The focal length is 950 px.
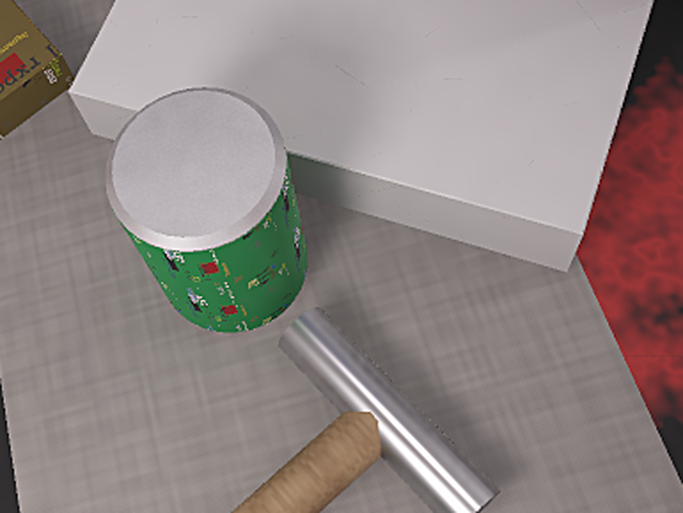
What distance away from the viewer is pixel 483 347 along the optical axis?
452mm

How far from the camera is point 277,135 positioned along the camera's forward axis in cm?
37.7

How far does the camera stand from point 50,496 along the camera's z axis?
0.433 m

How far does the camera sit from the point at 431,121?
0.448 meters

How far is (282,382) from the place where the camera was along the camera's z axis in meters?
0.450

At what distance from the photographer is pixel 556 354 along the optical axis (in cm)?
45.0

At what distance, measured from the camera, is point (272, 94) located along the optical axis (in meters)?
0.458

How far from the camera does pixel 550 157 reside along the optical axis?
0.438 metres

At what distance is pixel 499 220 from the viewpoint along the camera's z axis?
438 mm

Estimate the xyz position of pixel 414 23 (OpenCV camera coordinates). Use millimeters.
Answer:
(34, -112, 469)
